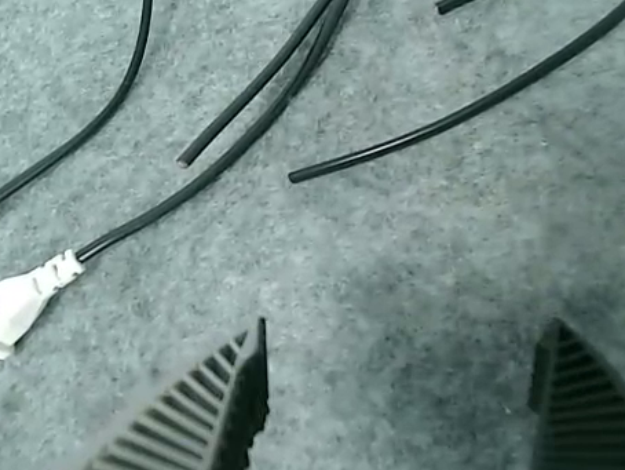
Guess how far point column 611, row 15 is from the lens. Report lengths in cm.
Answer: Somewhere near 17.9 cm.
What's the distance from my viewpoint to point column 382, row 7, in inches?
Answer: It's 8.3 in away.
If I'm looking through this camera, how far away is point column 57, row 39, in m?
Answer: 0.247 m from the camera.
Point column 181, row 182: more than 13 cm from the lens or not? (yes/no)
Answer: yes
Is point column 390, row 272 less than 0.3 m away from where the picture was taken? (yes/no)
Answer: yes
